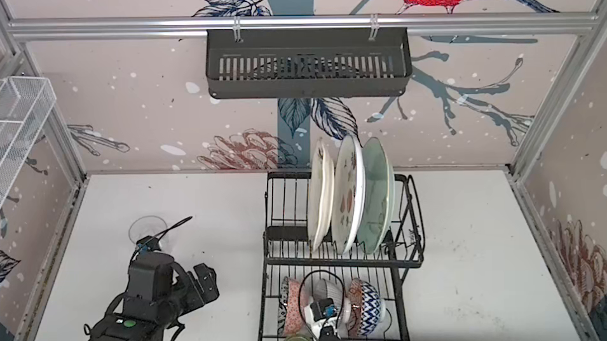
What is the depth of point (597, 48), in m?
0.970
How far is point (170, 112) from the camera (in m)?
1.140
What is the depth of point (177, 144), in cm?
121.5
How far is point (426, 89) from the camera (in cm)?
110.7
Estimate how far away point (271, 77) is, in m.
1.071
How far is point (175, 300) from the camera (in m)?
0.745
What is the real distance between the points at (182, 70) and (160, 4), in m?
0.155
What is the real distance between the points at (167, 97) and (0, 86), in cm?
34.7
